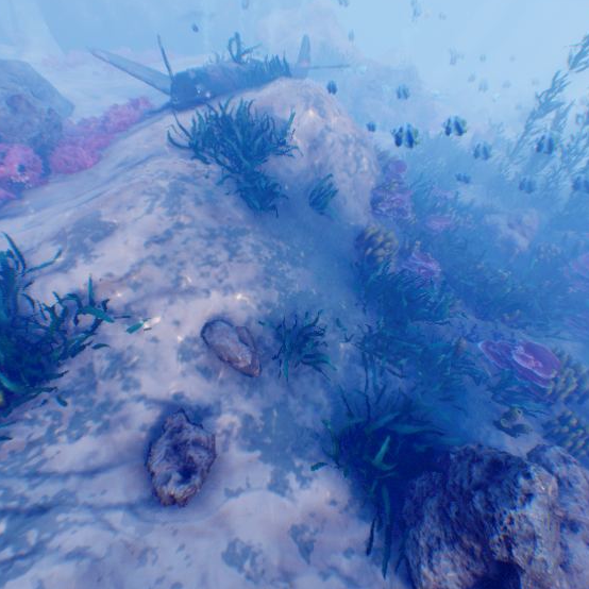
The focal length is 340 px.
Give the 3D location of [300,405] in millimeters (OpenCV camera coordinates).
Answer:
(112, 2087, 6412)

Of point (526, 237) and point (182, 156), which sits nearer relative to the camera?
point (182, 156)

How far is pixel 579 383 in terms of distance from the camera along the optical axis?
7.51m

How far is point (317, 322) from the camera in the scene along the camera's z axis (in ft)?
25.0

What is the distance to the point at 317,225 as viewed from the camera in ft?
30.6

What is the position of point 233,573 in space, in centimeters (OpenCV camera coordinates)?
(-73, 333, 409)

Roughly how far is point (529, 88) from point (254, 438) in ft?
326

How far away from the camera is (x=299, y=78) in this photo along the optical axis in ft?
57.6

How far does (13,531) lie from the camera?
12.9 ft

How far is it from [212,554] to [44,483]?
238 cm

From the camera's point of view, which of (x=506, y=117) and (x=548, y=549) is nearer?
(x=548, y=549)

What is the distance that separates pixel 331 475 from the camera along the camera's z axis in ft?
18.3

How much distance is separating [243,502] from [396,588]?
2.29 meters

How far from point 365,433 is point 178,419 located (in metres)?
3.05

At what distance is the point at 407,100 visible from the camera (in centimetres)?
2384

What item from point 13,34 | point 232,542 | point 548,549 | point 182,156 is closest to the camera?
point 548,549

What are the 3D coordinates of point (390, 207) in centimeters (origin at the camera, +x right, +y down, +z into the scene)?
(290, -261, 1021)

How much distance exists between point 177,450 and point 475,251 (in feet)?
39.1

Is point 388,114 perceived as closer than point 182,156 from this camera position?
No

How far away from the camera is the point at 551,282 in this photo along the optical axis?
422 inches

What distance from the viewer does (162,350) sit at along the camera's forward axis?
609 centimetres

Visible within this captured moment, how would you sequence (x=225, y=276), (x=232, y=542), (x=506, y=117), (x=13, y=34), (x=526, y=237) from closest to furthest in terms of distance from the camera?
1. (x=232, y=542)
2. (x=225, y=276)
3. (x=526, y=237)
4. (x=13, y=34)
5. (x=506, y=117)

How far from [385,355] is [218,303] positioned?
3.68 metres
